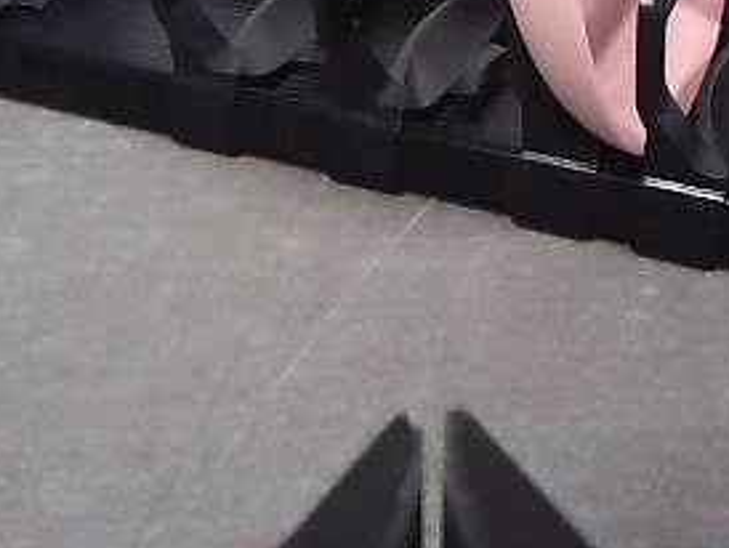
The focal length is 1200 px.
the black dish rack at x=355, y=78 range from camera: 14.1 inches
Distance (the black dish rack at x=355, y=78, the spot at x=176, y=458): 5.1 inches
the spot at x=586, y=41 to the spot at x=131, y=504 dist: 5.8 inches
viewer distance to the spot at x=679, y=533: 10.2 inches
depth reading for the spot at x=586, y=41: 10.7 inches
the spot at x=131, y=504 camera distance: 10.9 inches
